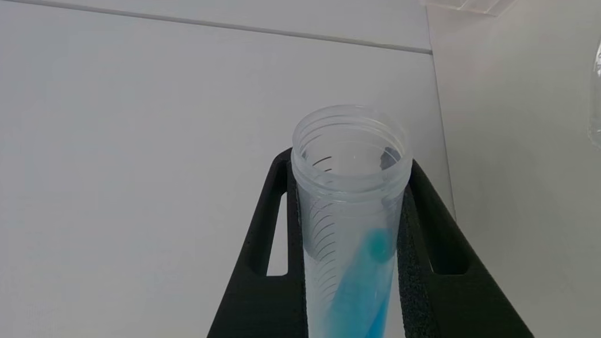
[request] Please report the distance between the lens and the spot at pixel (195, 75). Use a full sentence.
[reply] Looking through the camera, the spot at pixel (195, 75) is about 33.5 centimetres away.
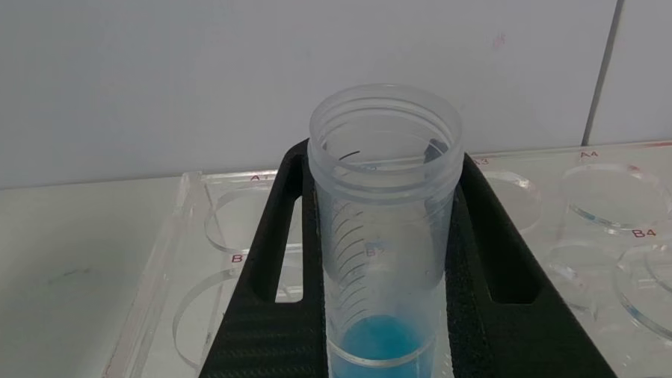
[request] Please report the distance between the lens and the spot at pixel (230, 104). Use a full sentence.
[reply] Looking through the camera, the spot at pixel (230, 104) is about 27.5 centimetres away.
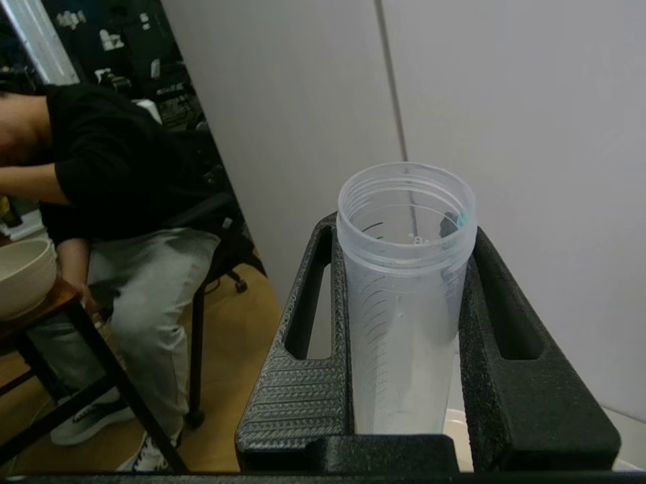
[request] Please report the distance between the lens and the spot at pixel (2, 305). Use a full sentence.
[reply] Looking through the camera, the spot at pixel (2, 305) is about 85.9 centimetres away.
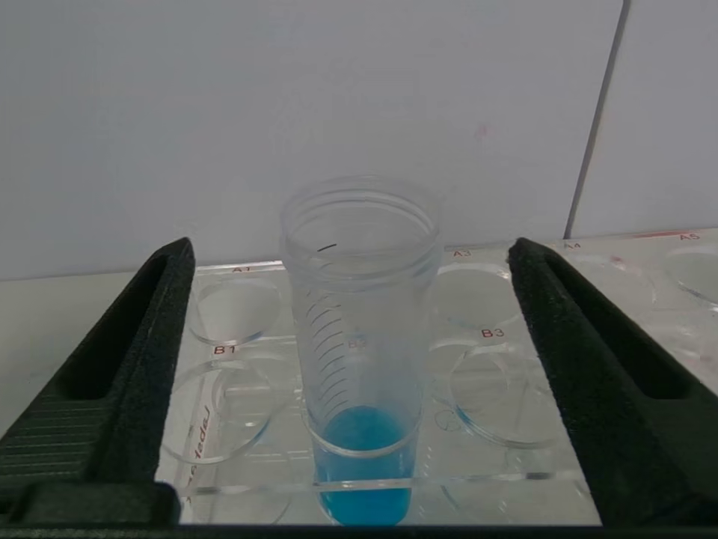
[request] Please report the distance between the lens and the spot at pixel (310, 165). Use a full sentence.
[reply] Looking through the camera, the spot at pixel (310, 165) is about 26.2 centimetres away.
